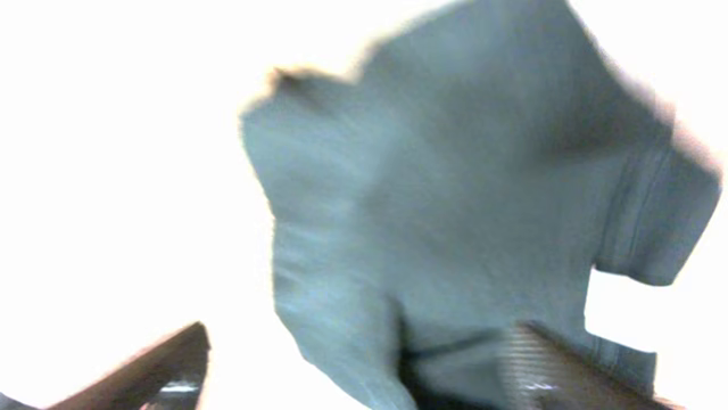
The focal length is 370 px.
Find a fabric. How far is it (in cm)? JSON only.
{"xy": [473, 174], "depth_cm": 19.3}
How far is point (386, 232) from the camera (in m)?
0.225
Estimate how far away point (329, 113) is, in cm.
21.4
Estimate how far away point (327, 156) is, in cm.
22.3
